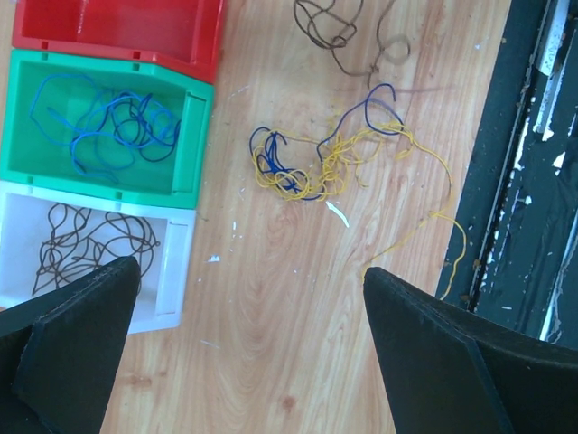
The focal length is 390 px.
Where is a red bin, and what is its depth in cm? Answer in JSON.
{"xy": [163, 32], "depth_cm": 40.7}
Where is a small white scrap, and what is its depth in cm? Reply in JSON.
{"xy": [333, 208], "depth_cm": 39.4}
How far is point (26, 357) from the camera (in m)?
0.077
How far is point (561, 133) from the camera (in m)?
0.357
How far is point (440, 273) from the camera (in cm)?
38.3
